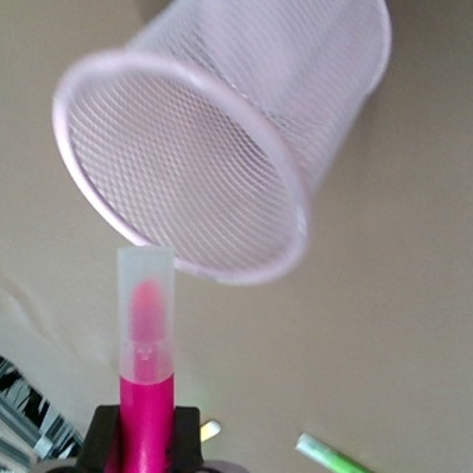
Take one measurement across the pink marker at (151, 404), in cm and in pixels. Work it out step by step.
True size ≈ 1.5 cm
Edge pixels: (120, 404), (173, 404)
Apparent size = 173 - 120 = 53 px
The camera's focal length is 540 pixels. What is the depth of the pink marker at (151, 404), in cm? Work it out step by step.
Depth = focal length × true size / apparent size = 540 × 1.5 / 53 = 15.3 cm
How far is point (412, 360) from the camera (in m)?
0.338
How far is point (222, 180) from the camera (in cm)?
21.5
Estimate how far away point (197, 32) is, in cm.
14.5
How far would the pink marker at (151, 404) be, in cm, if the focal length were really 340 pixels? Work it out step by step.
Depth = focal length × true size / apparent size = 340 × 1.5 / 53 = 9.6 cm
